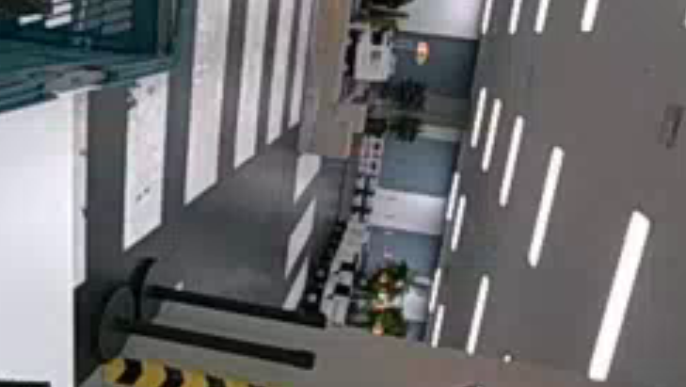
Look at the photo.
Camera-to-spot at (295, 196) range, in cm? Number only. 706
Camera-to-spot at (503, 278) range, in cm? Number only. 785
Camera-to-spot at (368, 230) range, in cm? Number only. 1249
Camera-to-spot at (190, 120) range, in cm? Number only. 318
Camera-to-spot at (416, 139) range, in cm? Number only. 1217
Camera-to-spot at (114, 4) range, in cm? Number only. 48
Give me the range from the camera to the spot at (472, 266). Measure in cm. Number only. 1025
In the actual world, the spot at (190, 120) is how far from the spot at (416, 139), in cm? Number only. 928
